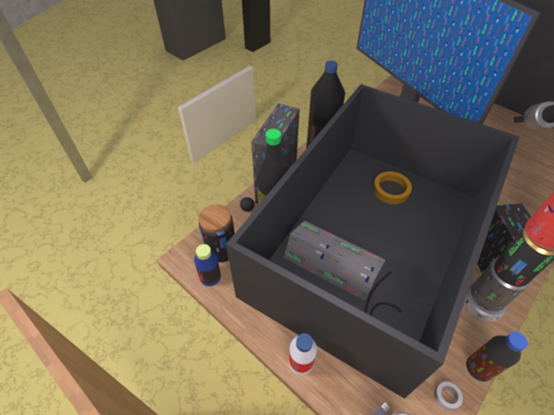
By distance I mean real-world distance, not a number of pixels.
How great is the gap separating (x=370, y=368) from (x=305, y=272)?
0.26m

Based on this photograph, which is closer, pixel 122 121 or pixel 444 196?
pixel 444 196

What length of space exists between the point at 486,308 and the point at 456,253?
5.27 inches

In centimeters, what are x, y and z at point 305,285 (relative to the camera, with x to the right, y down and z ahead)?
(4.7, 13.2, 64.5)

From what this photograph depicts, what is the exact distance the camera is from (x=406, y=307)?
0.85 metres

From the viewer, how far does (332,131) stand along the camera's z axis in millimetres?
929

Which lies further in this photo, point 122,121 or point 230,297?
point 122,121

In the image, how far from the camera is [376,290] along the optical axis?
87.6cm

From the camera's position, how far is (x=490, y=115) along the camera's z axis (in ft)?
4.21

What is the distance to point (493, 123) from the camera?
1.26m

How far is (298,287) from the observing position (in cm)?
65.5

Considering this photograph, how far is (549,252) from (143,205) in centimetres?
199.7

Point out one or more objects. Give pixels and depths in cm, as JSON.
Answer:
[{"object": "box", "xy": [334, 259], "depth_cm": 82.9}, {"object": "bottle", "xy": [302, 354], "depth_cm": 69.3}, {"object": "plug", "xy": [381, 409], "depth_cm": 71.6}, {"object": "ball", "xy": [247, 204], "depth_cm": 99.4}]

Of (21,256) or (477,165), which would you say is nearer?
(477,165)

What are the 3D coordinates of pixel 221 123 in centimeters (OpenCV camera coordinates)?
(-35.3, -53.3, 241.7)

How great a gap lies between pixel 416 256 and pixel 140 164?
6.410ft

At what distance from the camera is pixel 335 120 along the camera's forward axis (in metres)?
0.92

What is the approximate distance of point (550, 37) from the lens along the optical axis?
1.11 metres
